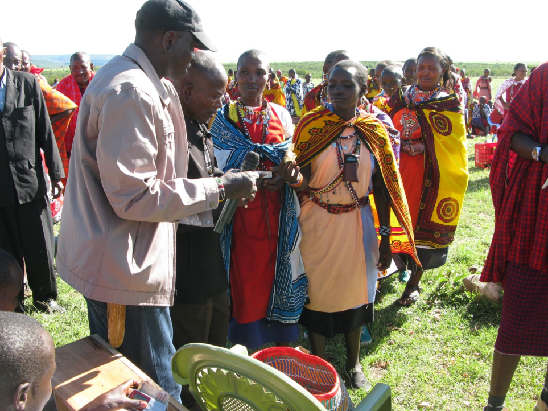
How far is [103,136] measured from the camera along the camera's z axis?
173cm

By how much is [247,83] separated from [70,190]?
1.75 metres

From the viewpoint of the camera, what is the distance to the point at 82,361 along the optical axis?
6.67 feet

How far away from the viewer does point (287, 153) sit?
2812 millimetres

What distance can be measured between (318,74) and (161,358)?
6837cm

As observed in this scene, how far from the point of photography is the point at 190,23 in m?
1.94

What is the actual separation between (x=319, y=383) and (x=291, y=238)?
1014 millimetres

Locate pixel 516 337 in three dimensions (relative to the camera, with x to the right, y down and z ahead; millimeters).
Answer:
(1308, 711, 2535)

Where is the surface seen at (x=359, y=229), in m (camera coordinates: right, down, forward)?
(0.56, 0.15, 3.07)

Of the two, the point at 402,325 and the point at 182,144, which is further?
the point at 402,325

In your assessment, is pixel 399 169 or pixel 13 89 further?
pixel 399 169

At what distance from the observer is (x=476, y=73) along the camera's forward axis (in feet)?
213

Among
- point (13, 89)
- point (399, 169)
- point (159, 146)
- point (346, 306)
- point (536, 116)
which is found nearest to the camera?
point (159, 146)

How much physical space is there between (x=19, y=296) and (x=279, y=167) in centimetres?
241

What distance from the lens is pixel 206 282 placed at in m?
2.67

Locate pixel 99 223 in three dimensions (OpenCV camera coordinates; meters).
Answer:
(-0.69, 0.07, 1.86)

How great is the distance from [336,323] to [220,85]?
1.76 meters

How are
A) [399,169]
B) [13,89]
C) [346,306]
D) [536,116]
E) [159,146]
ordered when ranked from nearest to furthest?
[159,146], [536,116], [346,306], [13,89], [399,169]

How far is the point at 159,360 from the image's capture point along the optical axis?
2116 mm

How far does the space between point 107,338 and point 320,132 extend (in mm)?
1738

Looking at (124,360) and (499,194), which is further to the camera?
(499,194)

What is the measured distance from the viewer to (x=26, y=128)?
3707 millimetres

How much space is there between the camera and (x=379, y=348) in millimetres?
3639
